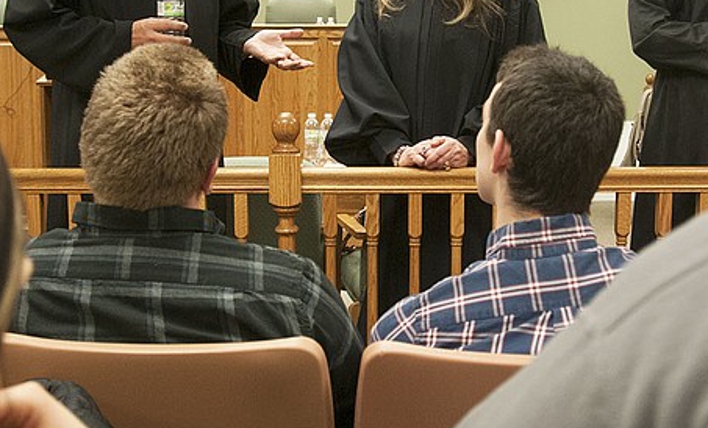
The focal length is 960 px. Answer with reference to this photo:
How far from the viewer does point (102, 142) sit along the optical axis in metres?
1.57

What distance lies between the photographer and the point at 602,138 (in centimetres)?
160

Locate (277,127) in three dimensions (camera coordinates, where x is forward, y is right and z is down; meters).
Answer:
(2.31, -0.18, -0.21)

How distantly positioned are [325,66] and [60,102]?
13.7 feet

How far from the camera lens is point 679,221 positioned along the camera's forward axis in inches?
113

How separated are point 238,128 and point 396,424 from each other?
5.81 meters

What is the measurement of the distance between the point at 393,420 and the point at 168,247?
473 mm

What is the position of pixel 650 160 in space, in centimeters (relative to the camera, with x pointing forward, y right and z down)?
(292, 92, -17)

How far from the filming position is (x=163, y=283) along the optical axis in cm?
149

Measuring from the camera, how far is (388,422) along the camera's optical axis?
1.29m

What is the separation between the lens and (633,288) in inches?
18.7

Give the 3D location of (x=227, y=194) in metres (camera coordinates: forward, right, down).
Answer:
(2.70, -0.35, -0.06)

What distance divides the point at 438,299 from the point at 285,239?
1.01 meters

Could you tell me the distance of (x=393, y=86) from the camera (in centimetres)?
270

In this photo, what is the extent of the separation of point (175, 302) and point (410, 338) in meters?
0.36

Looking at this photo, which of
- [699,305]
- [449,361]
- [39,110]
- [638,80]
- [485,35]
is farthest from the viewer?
[638,80]

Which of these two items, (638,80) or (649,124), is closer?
(649,124)

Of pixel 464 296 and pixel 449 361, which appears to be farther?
pixel 464 296

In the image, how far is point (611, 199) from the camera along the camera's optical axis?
27.0ft

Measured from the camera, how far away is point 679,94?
2808 millimetres

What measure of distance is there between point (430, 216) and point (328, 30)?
449 cm

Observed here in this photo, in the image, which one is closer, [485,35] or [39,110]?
[485,35]

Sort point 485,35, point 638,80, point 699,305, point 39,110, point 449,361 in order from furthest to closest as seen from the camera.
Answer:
point 638,80
point 39,110
point 485,35
point 449,361
point 699,305
